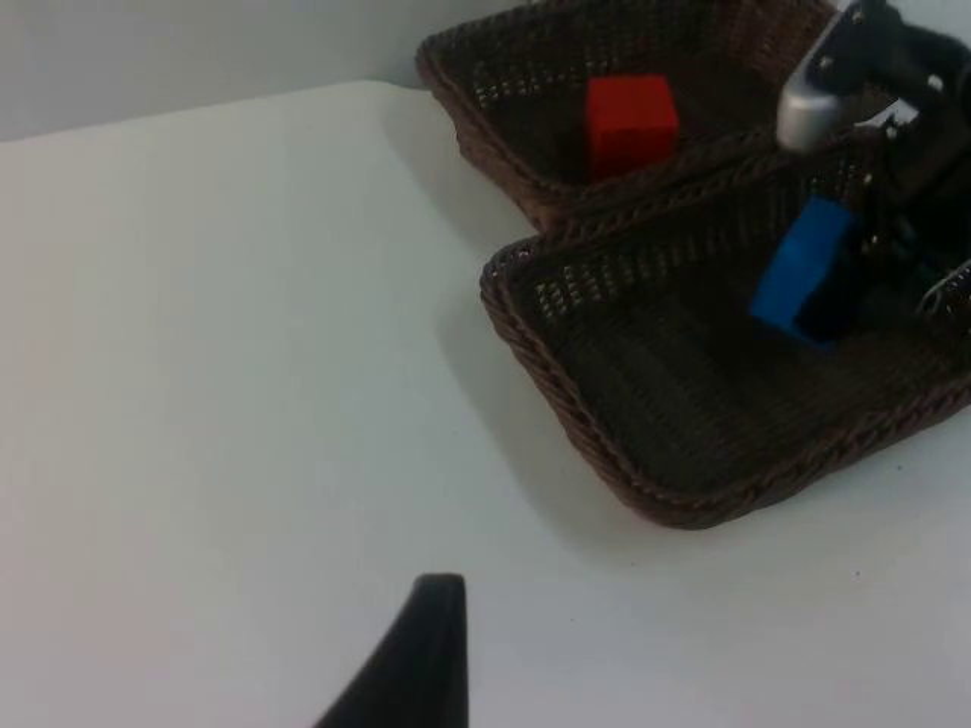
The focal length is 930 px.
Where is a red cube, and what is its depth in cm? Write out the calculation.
Position in the image: (631, 114)
Edge pixels: (587, 129), (678, 122)
Span in pixels = sqrt((678 - 587)^2 + (129 - 122)^2) = 91 px
Actual span: about 5.5 cm
Depth = focal length * actual span / span in pixels = 930 * 5.5 / 91 = 56.2 cm
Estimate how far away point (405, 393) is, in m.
0.526
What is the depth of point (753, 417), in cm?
50.2
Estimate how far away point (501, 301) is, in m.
0.486
